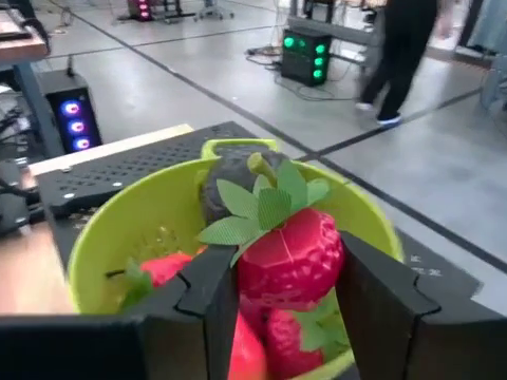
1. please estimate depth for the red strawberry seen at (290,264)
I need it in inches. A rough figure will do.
About 3 in from the camera.
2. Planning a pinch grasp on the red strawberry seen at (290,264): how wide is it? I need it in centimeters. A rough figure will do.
Somewhere near 3 cm.
